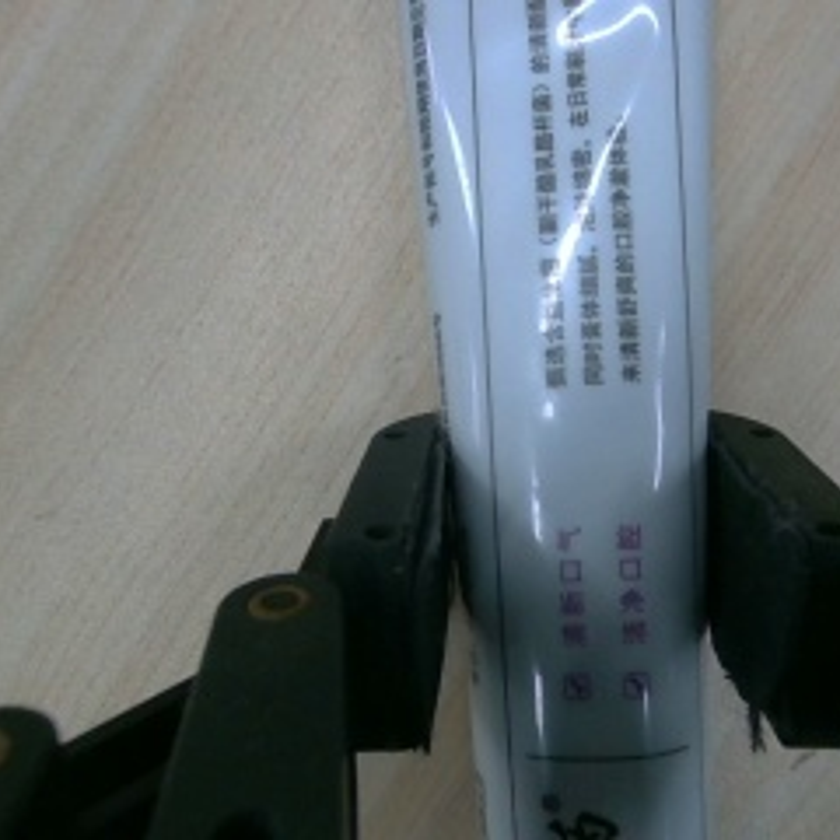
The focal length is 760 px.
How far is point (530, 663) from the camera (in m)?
0.079
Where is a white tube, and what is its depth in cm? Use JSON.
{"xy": [558, 96], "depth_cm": 7.4}
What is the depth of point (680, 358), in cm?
7.9
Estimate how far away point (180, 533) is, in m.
0.112
